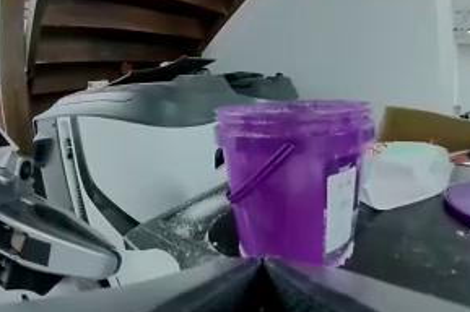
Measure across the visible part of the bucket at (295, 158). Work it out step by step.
Actual size ≈ 12.1 cm
Edge pixels: (230, 183), (358, 183)
Size in the image = 358 - 230 = 128 px
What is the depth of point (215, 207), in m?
0.392
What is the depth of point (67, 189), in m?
0.593
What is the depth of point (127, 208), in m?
0.539
